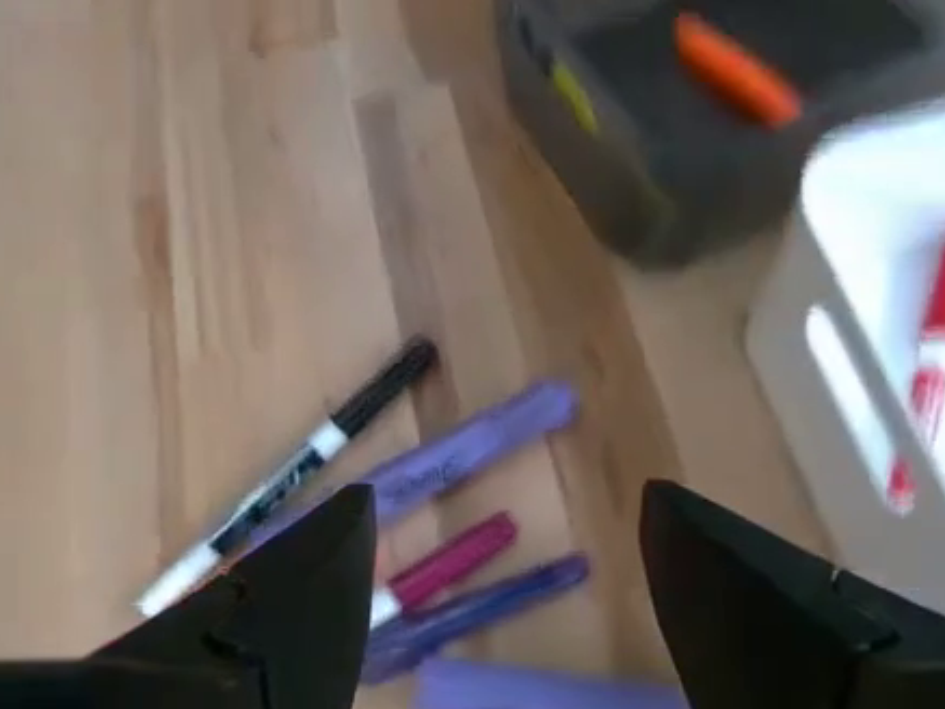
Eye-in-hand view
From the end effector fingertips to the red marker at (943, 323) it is 21.3 cm.
